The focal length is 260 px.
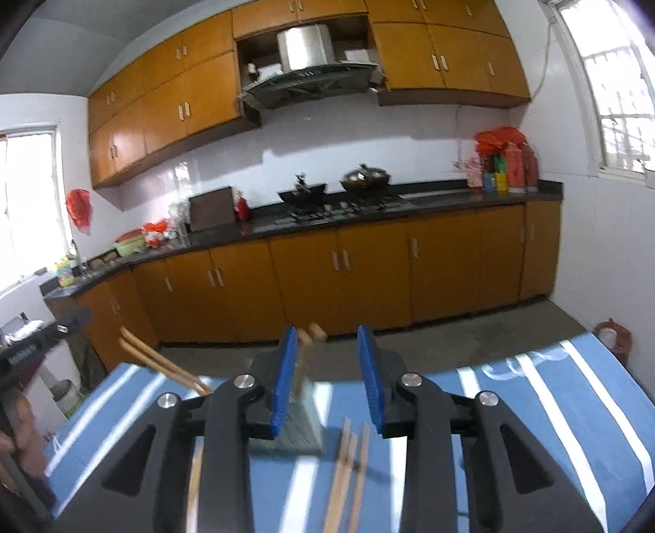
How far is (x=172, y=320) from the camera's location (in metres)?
1.636

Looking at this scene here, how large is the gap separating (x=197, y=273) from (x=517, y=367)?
5.366 ft

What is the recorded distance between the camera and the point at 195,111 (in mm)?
1341

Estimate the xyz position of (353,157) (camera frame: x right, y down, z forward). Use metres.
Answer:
(0.190, -0.780, 1.754)

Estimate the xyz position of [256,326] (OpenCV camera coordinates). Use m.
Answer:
(-0.457, 0.383, 1.596)

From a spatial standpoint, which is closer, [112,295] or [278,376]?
[278,376]

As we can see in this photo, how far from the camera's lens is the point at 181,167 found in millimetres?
1843

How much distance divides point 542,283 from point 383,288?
3.957 ft

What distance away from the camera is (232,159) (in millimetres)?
1803

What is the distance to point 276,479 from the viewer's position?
0.866ft

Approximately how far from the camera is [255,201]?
1.895m

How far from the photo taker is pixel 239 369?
1.455 meters

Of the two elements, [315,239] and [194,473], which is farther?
[315,239]

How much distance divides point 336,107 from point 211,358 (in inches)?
78.06

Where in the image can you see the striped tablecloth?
(539, 399)

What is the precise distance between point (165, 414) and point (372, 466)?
32.4 cm

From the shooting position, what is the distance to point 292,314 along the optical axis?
1.552m

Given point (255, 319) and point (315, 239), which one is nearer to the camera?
point (315, 239)
